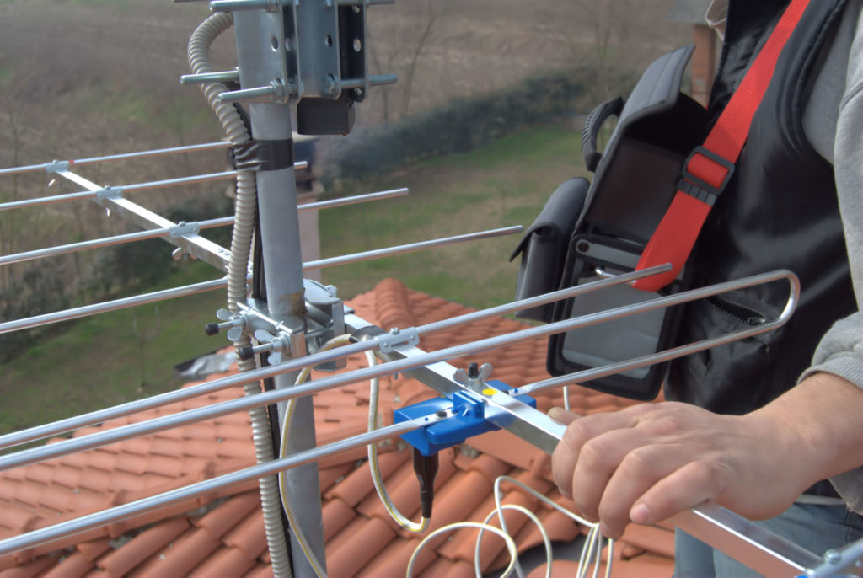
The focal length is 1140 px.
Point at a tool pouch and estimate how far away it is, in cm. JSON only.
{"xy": [626, 227], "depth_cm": 121.8}
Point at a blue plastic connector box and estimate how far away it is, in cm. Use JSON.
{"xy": [455, 425], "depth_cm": 89.3}
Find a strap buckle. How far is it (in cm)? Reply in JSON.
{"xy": [699, 183], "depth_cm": 112.6}
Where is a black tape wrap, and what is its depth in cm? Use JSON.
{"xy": [264, 155], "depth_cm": 98.7}
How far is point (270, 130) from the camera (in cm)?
98.3
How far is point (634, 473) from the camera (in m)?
0.757
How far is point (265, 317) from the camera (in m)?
1.048
